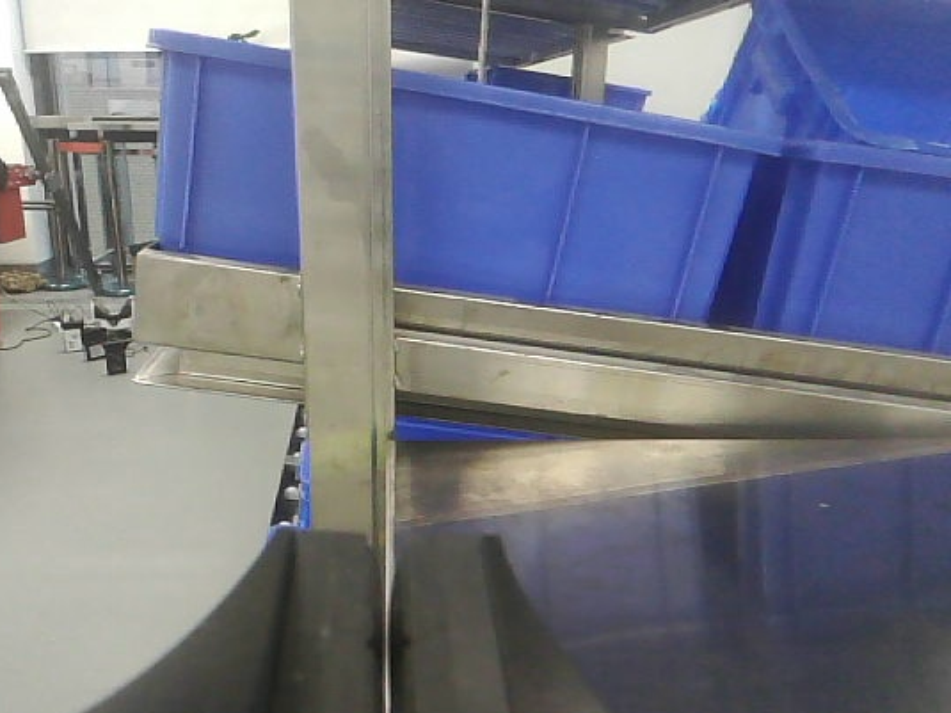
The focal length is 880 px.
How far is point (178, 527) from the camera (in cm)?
197.4
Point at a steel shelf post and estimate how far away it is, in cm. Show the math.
Pixel: (343, 267)
Edges: (303, 277), (392, 276)
Apparent size = sqrt((392 - 303)^2 + (277 - 276)^2) = 89 px
Real size ≈ 6.0 cm
Distance from the camera = focal length * real size / apparent size = 880 * 6.0 / 89 = 59.3 cm
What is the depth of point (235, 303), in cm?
64.5
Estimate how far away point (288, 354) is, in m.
0.65
